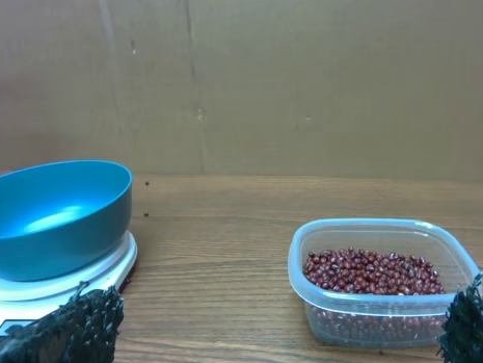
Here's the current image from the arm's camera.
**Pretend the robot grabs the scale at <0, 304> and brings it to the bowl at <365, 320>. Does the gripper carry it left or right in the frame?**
Right.

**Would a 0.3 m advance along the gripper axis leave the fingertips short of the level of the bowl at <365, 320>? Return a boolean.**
False

